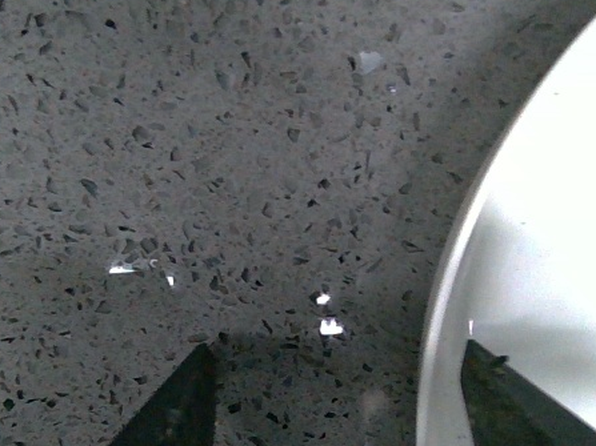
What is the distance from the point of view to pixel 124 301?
0.094 m

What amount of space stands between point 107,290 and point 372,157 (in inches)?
2.11

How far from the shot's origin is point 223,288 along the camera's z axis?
0.096 metres

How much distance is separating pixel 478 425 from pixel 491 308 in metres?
0.023

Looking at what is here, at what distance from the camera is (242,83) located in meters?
0.094

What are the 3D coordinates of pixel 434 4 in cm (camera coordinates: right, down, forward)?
(2.4, -3.9, 9.9)

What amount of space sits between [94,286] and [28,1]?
48mm

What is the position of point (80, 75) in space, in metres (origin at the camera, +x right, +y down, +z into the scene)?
(-0.037, -0.025, 0.090)

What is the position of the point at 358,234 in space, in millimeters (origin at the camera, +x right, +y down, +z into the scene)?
(11, 2, 99)

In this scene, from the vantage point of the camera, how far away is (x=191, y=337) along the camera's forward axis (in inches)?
3.79

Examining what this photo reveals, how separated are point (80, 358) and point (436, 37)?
87mm

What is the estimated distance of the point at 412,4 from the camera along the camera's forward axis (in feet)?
0.321

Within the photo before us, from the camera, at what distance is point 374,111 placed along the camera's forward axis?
98mm

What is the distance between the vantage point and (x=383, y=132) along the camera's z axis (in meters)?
0.099

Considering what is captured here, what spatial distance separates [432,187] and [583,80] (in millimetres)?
32

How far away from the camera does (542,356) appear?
10.5 cm

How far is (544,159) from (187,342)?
7.4cm

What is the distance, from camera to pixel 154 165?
9.3 centimetres
